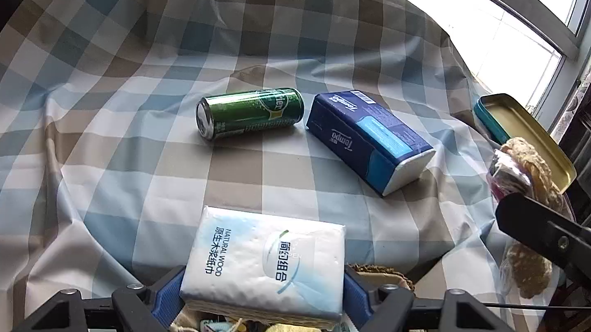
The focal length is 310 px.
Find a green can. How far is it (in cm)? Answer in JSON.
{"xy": [228, 114], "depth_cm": 36.4}
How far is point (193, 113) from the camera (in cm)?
42.4
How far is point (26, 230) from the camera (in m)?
0.26
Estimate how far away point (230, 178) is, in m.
0.35
